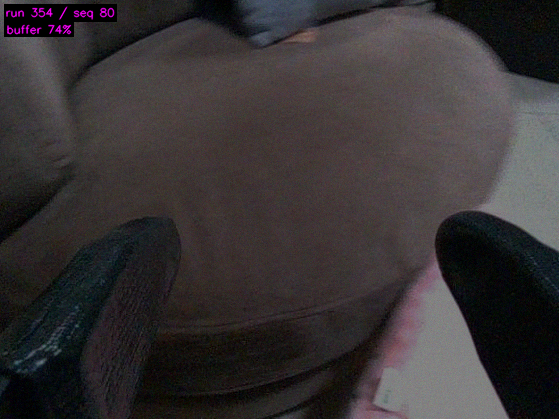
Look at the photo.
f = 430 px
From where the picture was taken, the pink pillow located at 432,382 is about 366 millimeters away.
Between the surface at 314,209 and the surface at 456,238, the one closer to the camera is the surface at 456,238.
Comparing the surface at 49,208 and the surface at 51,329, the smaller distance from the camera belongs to the surface at 51,329.
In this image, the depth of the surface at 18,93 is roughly 326 millimeters.
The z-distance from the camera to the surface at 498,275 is 81 millimeters.
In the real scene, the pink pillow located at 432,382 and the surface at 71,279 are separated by 365 millimeters, point to point.
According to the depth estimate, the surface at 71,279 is 69 millimeters from the camera.
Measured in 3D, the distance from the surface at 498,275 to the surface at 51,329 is 77 millimeters.
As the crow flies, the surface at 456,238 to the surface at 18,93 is 348 millimeters.
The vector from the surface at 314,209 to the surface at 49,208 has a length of 246 millimeters.
